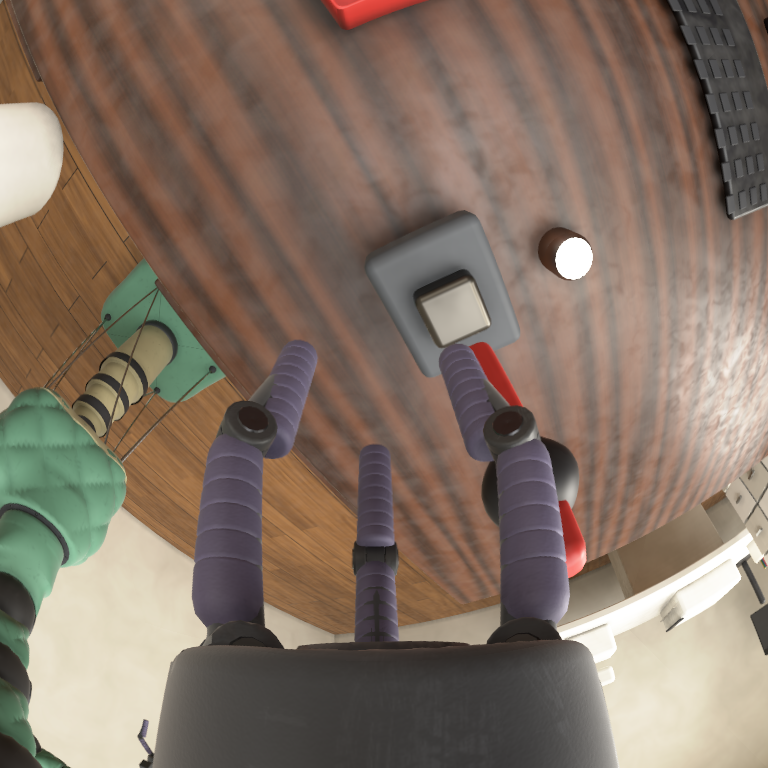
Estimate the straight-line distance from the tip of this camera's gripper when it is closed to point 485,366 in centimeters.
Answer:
11.1

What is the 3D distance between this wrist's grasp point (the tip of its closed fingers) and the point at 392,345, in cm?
30.9

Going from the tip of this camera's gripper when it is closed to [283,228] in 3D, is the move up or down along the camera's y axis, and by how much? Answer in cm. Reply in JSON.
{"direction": "up", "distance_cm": 17.8}

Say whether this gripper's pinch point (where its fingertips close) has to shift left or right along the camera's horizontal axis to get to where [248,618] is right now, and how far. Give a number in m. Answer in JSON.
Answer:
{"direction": "left", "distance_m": 0.021}

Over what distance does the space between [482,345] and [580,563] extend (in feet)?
0.52

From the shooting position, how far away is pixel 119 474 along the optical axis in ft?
1.98

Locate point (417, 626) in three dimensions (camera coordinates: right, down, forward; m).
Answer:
(0.359, 2.601, 3.162)

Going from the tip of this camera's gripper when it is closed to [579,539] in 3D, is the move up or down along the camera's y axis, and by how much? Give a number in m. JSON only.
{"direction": "down", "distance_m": 0.049}

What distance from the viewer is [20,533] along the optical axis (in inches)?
12.49

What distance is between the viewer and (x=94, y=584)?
1.49 metres

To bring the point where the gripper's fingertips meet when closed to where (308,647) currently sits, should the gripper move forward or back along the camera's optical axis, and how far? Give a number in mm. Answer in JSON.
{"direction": "back", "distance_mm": 82}

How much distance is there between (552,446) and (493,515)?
40mm

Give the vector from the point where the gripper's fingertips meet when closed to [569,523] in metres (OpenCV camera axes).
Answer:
(0.075, 0.045, -0.012)

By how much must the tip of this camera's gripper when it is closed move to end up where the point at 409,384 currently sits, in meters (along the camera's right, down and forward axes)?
(0.036, -0.009, 0.337)

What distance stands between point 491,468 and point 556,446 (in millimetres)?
31

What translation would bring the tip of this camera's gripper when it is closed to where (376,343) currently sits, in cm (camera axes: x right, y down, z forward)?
(-0.7, -5.9, 30.2)

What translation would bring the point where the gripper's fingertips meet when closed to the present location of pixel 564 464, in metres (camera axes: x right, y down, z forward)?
(0.077, 0.023, 0.001)

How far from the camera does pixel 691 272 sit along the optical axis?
0.36 meters

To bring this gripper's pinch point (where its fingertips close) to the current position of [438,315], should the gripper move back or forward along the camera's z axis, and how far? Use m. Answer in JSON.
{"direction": "forward", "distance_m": 0.183}

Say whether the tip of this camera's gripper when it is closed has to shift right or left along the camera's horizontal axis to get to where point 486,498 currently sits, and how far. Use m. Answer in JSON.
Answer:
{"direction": "right", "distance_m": 0.048}
